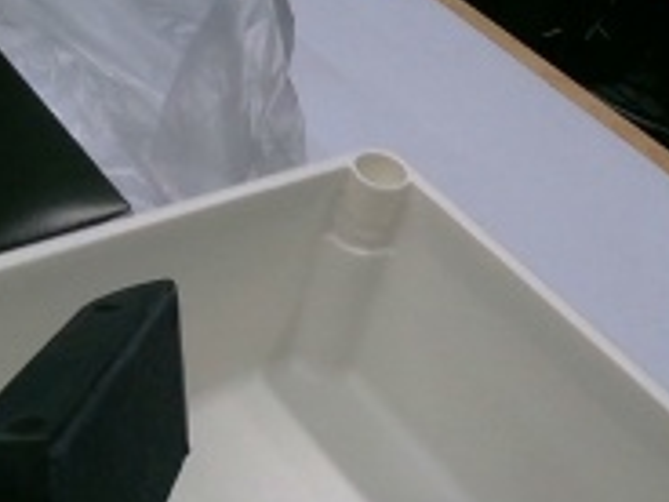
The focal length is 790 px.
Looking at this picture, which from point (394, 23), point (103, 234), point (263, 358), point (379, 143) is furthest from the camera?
point (394, 23)

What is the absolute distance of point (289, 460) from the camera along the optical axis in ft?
0.814

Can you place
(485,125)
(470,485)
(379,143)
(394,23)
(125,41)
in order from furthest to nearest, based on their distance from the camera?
1. (394,23)
2. (485,125)
3. (379,143)
4. (125,41)
5. (470,485)

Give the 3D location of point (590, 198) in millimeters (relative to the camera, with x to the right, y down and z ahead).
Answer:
(133, -27, 402)

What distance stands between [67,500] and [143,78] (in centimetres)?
31.0

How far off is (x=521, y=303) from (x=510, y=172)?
199 mm

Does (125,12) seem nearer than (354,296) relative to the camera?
No

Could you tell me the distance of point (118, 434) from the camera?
0.076 m

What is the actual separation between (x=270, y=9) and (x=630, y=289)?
20.9cm

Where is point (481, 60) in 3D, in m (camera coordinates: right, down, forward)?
(0.091, -0.117, 0.483)

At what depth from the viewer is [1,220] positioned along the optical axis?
0.708 feet

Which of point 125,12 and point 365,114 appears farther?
point 365,114

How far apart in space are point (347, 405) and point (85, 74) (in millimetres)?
192

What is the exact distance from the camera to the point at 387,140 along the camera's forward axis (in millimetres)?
397

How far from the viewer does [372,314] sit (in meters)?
0.259

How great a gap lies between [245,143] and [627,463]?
0.146 m

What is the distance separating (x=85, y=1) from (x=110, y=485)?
0.334m

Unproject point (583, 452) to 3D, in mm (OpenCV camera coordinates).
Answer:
(67, 55, 209)

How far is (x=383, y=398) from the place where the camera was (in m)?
0.266

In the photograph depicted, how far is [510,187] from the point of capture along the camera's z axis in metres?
0.393

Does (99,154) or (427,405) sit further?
(99,154)

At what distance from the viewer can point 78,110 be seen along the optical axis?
34.3cm

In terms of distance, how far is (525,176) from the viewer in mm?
403
